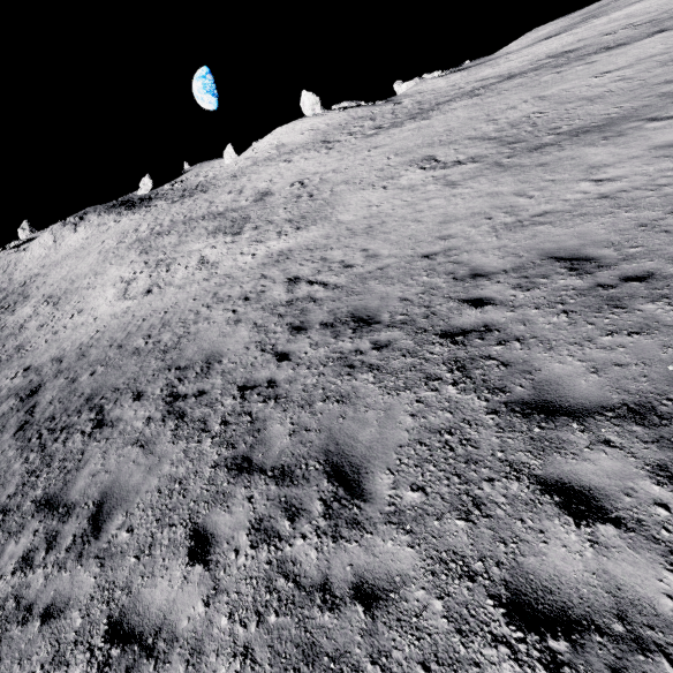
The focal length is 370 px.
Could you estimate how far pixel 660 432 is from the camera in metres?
3.61

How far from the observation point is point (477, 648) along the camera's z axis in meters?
2.80

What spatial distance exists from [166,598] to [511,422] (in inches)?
171

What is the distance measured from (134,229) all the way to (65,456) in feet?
122

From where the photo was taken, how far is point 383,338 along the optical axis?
7094mm

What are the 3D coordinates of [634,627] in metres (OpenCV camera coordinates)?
(2.00, 1.95, 2.59)

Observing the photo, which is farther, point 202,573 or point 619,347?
point 619,347

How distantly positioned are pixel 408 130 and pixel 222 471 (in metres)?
26.1

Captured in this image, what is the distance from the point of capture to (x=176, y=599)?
407 centimetres

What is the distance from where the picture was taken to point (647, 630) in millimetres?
2551

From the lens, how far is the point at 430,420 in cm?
486

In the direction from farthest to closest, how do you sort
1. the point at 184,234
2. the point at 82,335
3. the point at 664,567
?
the point at 184,234, the point at 82,335, the point at 664,567

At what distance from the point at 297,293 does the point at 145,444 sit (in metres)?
5.98

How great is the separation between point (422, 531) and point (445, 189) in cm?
1313

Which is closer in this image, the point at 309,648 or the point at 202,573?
the point at 309,648

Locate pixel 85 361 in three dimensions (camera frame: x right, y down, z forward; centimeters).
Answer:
(-957, 92, 1394)

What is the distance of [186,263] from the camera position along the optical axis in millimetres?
21241

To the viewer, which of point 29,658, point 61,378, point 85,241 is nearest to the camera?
point 29,658

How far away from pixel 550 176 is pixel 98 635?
13738mm

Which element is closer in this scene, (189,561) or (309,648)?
(309,648)

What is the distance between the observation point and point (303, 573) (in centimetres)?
378

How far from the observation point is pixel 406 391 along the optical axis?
5.53 meters

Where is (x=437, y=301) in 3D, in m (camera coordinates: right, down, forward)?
(2.05, -0.73, 7.51)
